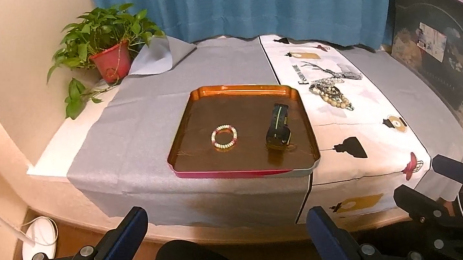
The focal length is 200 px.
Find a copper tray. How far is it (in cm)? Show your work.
Position in the image: (245, 107)
Opposite edges: (177, 131), (312, 131)
Size in pixels = 312 − 177 = 135 px
Actual size ≈ 26.0 cm
Depth = focal length × actual size ÷ size in pixels = 200 × 26.0 ÷ 135 = 38.5 cm
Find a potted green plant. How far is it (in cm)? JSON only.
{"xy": [110, 37], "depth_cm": 51.3}
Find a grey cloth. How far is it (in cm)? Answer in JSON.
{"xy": [121, 168], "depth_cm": 34.4}
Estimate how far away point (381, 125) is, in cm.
34.8
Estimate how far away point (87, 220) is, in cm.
66.5
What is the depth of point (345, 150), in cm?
31.6
